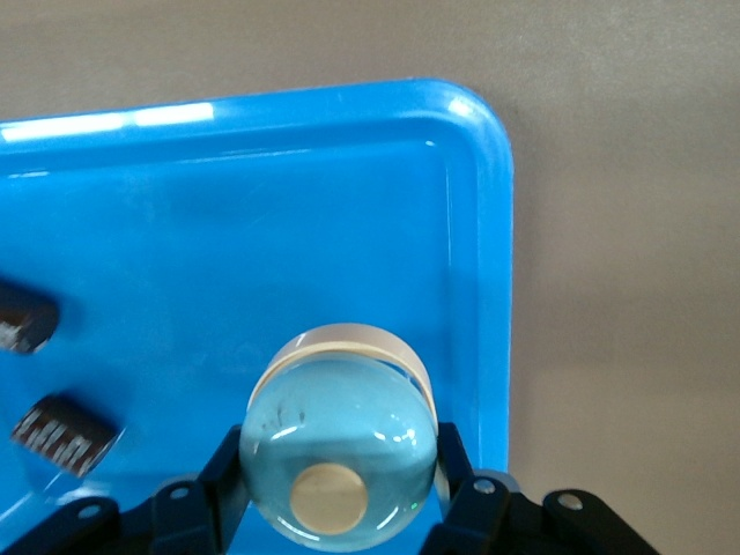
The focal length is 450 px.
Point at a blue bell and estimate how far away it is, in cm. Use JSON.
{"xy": [340, 428], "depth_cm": 11.5}
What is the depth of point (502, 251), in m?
0.187
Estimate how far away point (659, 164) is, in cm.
19.9
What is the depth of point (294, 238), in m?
0.225
